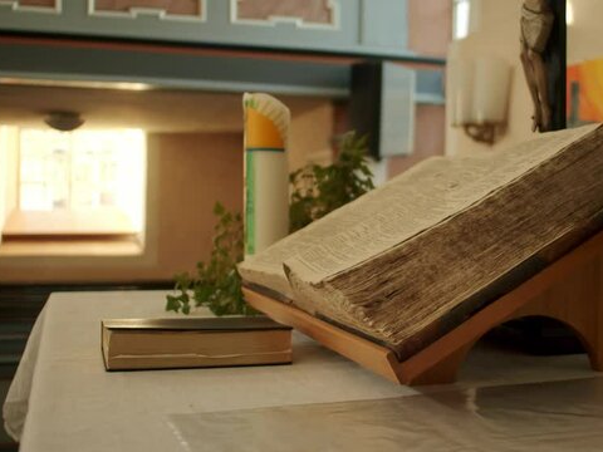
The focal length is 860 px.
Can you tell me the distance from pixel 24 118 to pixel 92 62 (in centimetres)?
208

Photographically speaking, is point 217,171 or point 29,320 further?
point 217,171

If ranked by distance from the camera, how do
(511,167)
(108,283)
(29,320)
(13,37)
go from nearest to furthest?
(511,167)
(13,37)
(29,320)
(108,283)

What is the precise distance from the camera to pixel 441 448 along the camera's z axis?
701 millimetres

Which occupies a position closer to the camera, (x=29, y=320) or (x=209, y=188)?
(x=29, y=320)

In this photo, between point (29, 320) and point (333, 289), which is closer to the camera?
point (333, 289)

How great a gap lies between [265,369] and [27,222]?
7673 mm

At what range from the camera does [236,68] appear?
5.18 meters

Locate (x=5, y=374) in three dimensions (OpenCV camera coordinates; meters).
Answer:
(-1.75, 0.88, 5.13)

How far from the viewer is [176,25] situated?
16.7ft

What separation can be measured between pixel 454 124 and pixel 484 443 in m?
3.47

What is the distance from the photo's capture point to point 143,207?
26.3 ft

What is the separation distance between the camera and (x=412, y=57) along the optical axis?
5334 mm

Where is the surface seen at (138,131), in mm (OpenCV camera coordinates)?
(-1520, -887, 8069)

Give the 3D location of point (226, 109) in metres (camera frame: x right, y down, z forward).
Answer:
(-0.54, -0.85, 6.27)

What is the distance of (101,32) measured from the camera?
196 inches

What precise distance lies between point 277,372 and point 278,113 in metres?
0.59

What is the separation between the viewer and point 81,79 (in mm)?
4987

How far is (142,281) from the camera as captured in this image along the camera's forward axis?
26.1 feet

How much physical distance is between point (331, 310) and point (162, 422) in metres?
0.22

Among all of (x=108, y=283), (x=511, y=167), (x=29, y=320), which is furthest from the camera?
(x=108, y=283)

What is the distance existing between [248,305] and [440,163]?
1.23 feet

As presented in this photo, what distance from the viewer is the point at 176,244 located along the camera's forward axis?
8.08m
